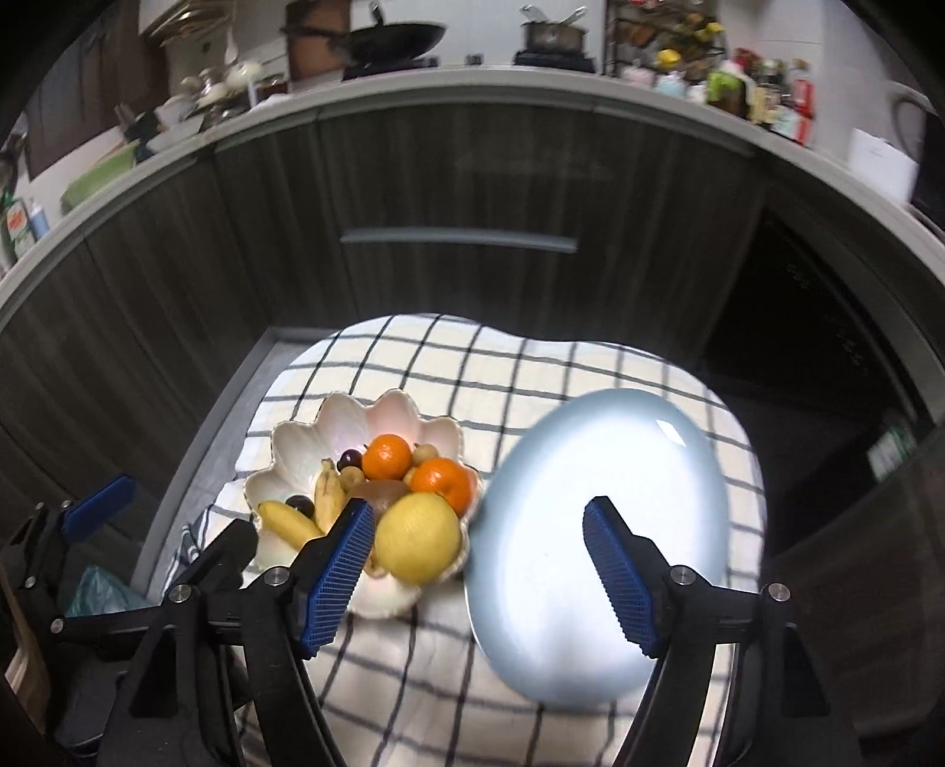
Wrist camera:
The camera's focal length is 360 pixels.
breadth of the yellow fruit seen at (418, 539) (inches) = 2
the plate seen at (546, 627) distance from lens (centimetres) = 25
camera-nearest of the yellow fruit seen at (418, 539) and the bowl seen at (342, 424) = yellow fruit
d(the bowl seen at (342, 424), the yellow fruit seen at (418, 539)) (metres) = 0.16
